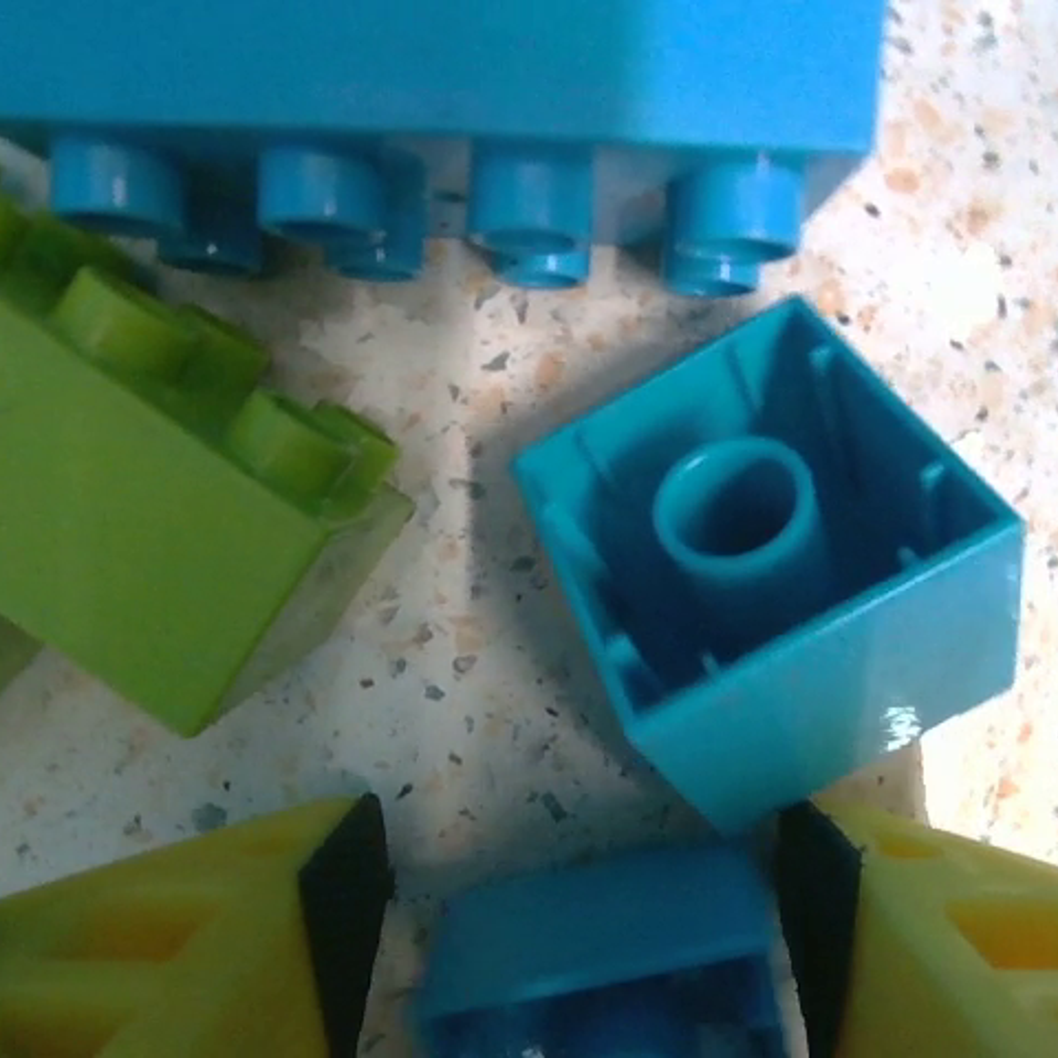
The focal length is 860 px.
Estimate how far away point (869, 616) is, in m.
0.062
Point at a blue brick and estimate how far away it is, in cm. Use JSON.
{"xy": [638, 953], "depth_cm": 7.2}
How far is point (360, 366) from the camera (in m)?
0.090
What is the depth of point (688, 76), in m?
0.056
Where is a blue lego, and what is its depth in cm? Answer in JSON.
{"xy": [787, 571], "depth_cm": 7.2}
